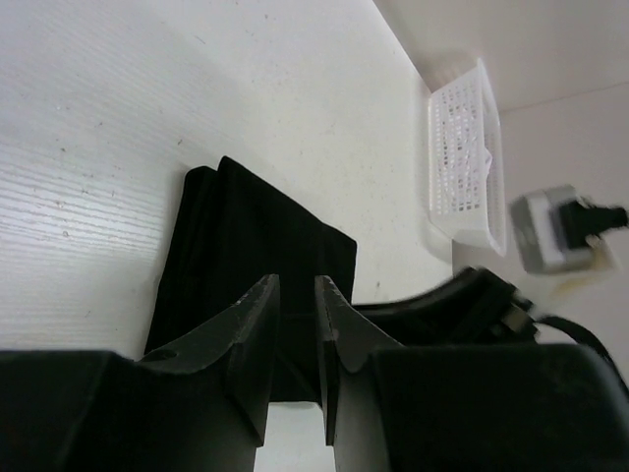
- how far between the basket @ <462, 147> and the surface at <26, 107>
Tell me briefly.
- About 68.2cm.
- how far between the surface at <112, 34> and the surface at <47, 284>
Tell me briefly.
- About 15.5cm.
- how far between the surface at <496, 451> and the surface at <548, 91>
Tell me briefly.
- About 97.8cm.
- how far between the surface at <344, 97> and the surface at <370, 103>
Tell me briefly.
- About 7.5cm.
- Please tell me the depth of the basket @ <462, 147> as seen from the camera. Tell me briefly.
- Roughly 71.0cm from the viewpoint.
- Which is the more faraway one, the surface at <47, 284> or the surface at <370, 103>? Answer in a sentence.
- I'd go with the surface at <370, 103>.
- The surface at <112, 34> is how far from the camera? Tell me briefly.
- Roughly 23.3cm.
